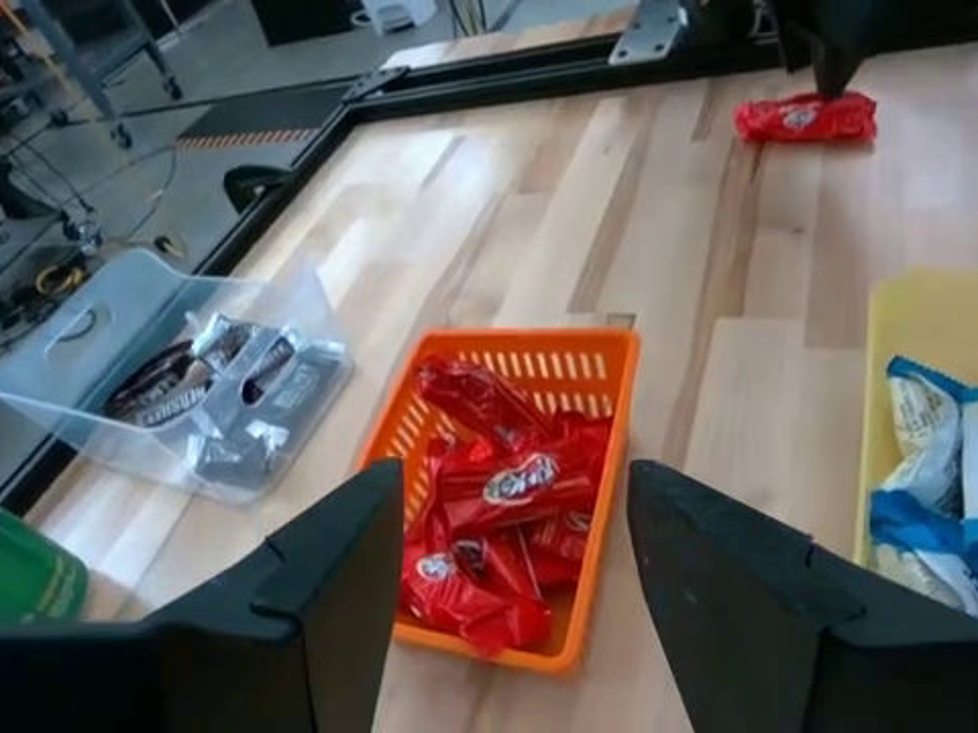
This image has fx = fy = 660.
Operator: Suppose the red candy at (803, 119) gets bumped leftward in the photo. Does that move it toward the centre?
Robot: yes
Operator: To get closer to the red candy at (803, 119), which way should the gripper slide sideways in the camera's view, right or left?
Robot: right
